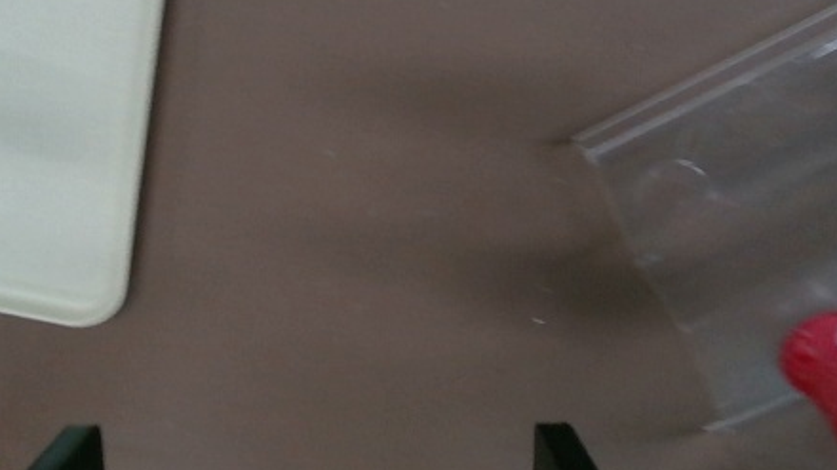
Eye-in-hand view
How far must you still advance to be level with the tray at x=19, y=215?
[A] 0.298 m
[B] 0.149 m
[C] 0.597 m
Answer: [A]
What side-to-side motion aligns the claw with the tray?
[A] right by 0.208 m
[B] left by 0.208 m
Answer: [B]
